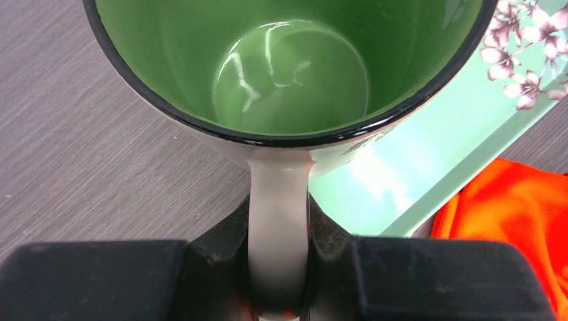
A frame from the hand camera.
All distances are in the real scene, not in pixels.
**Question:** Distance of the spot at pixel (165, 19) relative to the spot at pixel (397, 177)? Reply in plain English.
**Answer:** My estimate is 20.6 cm.

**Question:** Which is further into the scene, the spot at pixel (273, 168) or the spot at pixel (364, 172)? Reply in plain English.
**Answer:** The spot at pixel (364, 172) is deeper.

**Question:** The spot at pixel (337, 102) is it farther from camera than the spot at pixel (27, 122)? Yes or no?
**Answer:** No.

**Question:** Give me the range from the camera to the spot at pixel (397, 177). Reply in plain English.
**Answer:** Approximately 24.5 cm.

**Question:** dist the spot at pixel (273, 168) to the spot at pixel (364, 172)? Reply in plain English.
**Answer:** Best guess: 17.5 cm.

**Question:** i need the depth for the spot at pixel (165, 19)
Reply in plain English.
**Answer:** It's roughly 11.7 cm from the lens.

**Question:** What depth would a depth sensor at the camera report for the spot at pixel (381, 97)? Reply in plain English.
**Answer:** It's roughly 14.5 cm from the lens.

